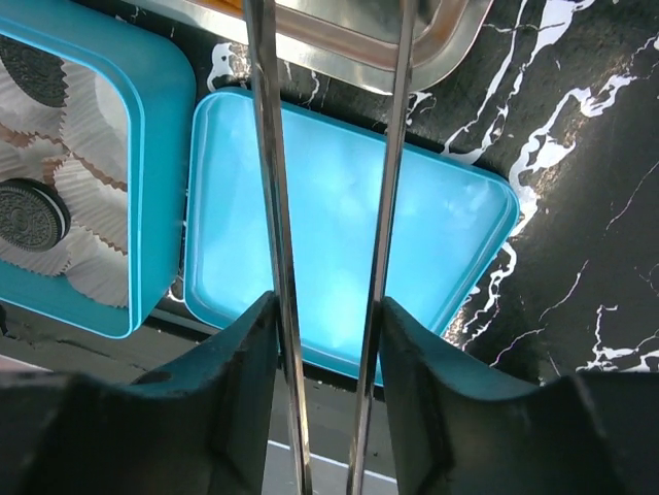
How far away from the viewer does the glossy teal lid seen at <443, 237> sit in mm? Around 245 millimeters
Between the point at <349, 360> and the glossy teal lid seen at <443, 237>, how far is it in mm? Around 136 millimeters
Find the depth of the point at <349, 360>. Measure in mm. Around 325 millimeters
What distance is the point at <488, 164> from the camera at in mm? Around 216 millimeters
